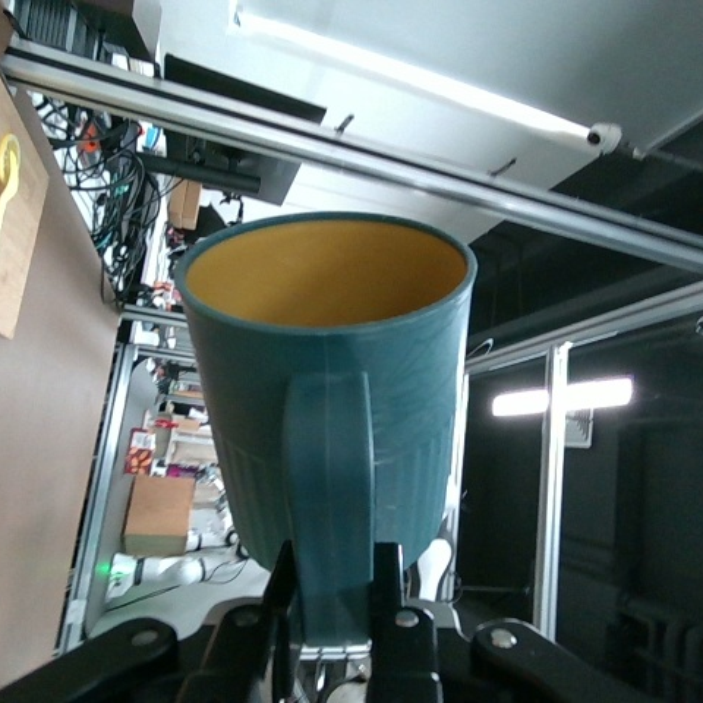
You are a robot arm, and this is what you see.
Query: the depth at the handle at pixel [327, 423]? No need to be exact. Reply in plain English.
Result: The handle at pixel [327, 423] appears at a camera distance of 109 mm.
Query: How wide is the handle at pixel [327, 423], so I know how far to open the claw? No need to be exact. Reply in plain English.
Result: The width across the handle at pixel [327, 423] works out to 16 mm.
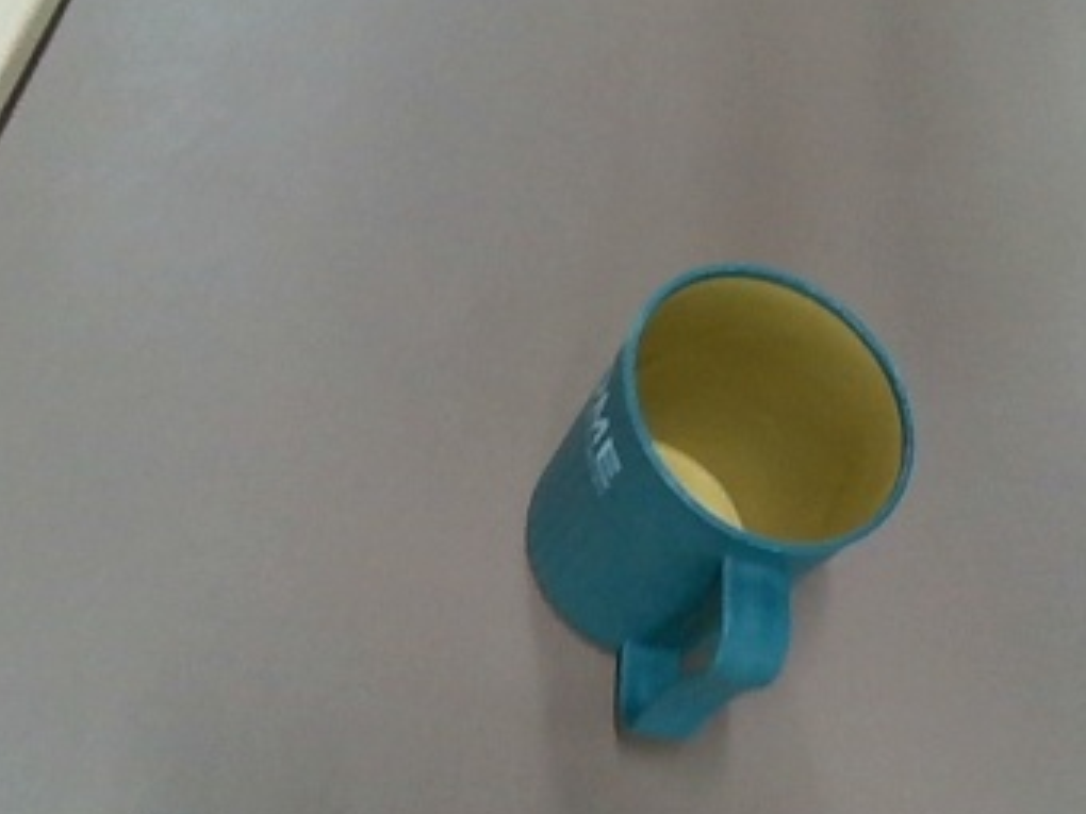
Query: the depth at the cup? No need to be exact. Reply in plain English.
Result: The cup appears at a camera distance of 370 mm.
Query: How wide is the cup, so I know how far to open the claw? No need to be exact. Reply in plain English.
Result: The width across the cup works out to 72 mm.
